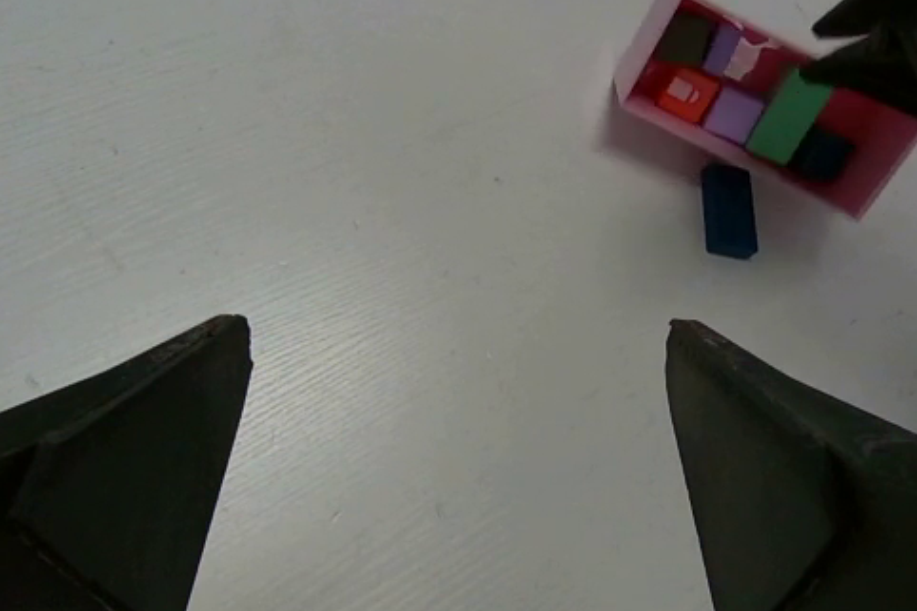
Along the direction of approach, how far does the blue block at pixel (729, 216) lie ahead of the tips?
23.2cm.
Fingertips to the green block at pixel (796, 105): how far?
35.9cm.
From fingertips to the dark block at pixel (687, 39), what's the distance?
34.8cm.
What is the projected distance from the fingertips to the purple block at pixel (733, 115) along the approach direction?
26.7cm.
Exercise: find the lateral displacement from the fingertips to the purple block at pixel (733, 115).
Right by 15.6cm.
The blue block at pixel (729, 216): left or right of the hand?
Right.
